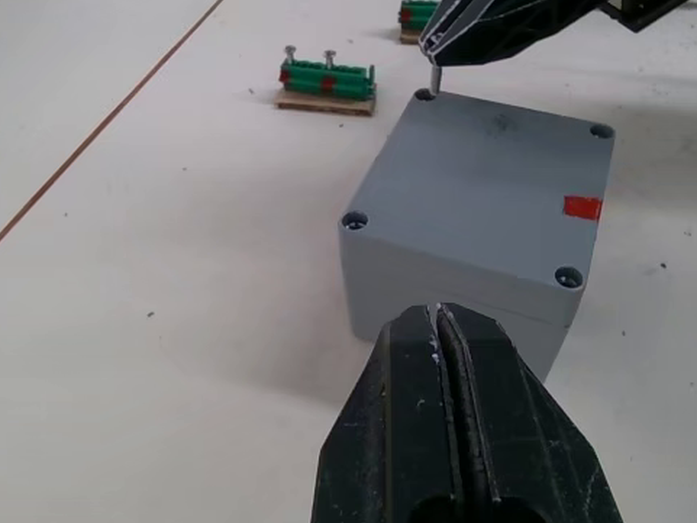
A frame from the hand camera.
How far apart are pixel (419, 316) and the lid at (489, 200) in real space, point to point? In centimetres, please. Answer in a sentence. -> I'd say 9.6 centimeters.
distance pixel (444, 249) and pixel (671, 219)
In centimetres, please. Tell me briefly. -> Approximately 13.5 centimeters.
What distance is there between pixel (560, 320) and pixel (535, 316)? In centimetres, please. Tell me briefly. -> Estimated: 0.7 centimeters.
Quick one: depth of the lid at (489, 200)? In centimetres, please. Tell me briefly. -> About 17.3 centimeters.
